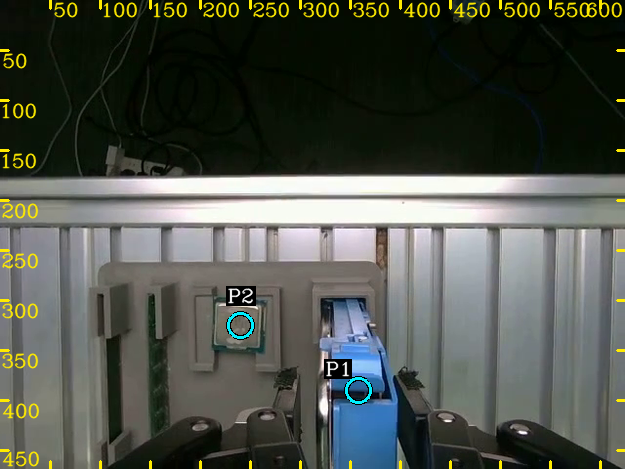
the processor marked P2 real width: 3.6 centimeters.
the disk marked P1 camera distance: 12.4 centimeters.
